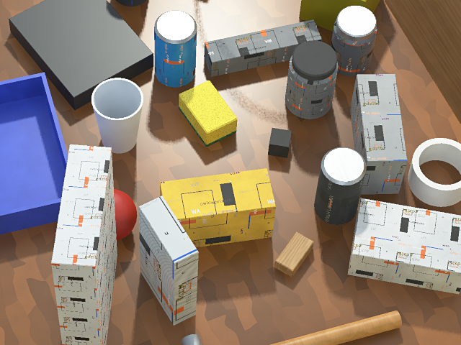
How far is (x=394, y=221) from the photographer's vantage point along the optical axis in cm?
207.9

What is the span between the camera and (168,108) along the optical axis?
7.377 feet

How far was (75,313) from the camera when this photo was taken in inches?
73.59

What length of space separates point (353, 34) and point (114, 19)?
39.2cm

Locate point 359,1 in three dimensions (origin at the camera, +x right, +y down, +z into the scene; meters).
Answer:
(0.206, -0.273, 2.254)

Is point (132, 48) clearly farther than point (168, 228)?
Yes

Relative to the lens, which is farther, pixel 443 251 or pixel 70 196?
pixel 443 251

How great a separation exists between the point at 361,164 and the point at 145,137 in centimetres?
36.1

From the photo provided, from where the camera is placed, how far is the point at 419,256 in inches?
80.66

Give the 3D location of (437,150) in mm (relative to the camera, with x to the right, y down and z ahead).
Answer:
(321, -34, 2193)

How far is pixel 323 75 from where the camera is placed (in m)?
2.152

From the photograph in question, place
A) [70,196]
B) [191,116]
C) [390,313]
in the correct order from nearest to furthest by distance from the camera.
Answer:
1. [70,196]
2. [390,313]
3. [191,116]

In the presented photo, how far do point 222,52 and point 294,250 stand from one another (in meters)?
0.367

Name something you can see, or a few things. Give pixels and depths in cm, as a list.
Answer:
- block (294, 254): 209.0 cm

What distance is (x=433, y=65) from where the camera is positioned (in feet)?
8.761

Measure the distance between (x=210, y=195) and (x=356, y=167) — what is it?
21.6 cm

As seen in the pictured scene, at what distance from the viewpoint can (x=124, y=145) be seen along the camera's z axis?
7.150 feet

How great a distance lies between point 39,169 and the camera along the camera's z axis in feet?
7.132
